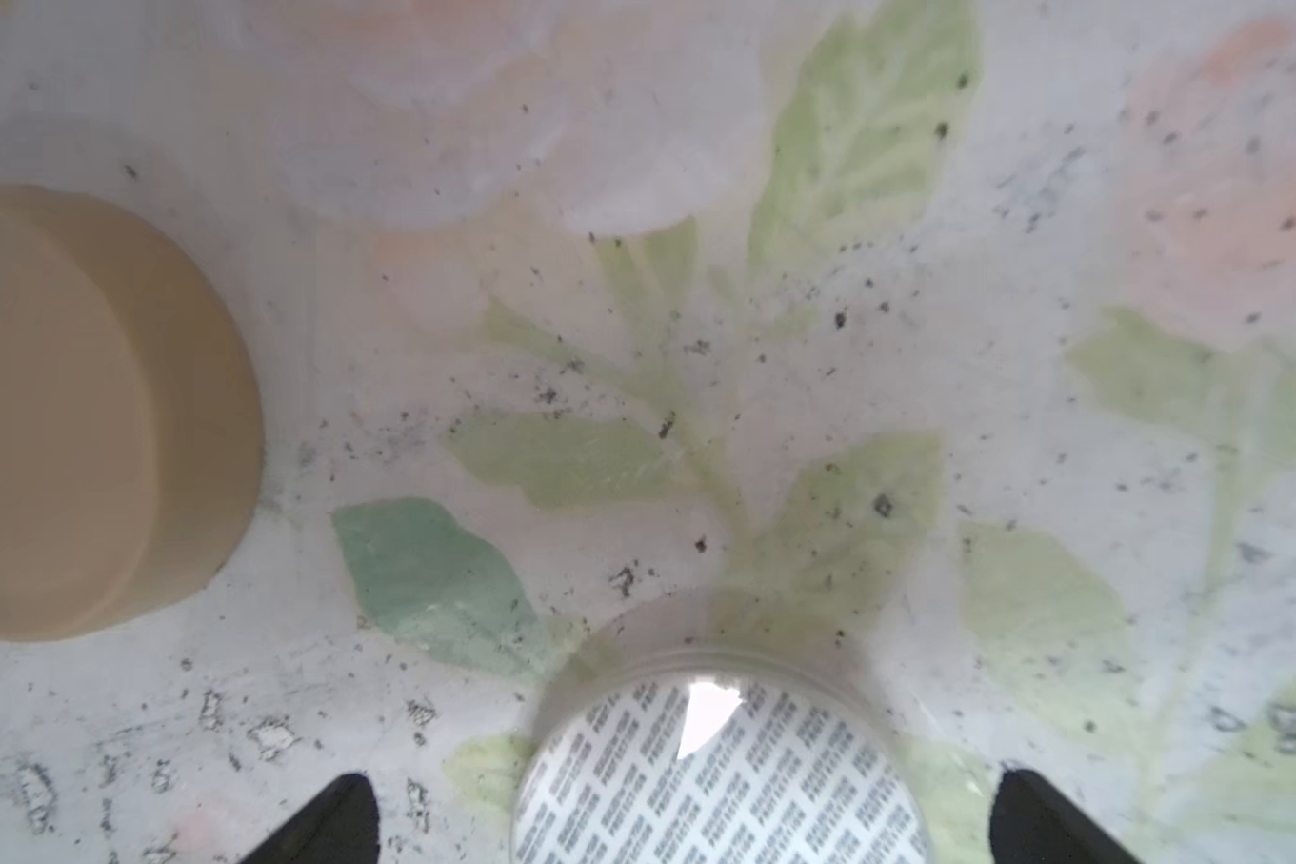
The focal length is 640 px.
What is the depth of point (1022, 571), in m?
0.116
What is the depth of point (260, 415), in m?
0.130
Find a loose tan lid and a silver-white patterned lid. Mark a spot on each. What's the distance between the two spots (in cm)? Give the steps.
Loose tan lid: pixel (26, 413), depth ≈ 12.0 cm
Silver-white patterned lid: pixel (719, 849), depth ≈ 12.7 cm
Gap in the image plane ≈ 15.3 cm
Depth gap = 12.7 − 12.0 = 0.7 cm
Total distance = √(gap in the image plane² + depth gap²) = √(15.3² + 0.7²) = 15.3 cm
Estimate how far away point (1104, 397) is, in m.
0.110
